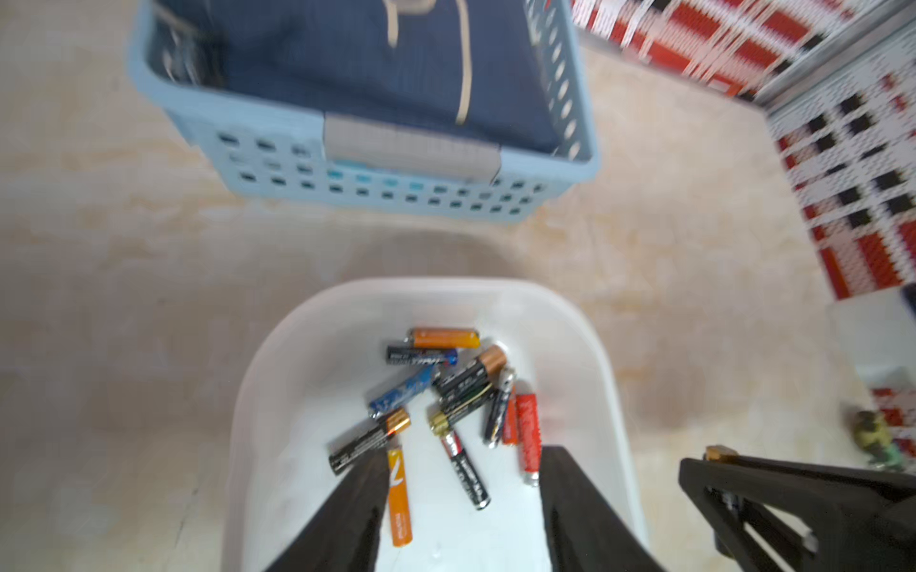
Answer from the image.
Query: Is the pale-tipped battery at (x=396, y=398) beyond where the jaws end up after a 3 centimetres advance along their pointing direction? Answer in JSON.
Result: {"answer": true}
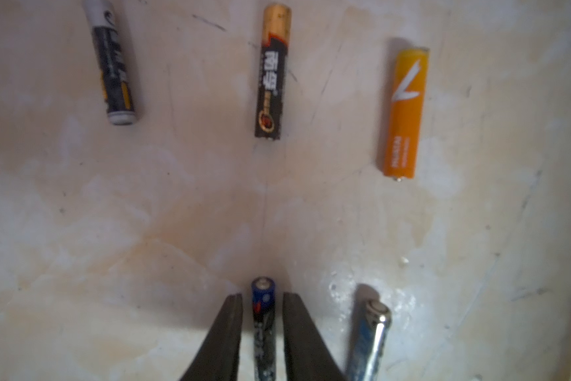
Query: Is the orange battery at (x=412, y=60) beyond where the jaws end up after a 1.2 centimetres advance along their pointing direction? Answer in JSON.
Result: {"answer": true}
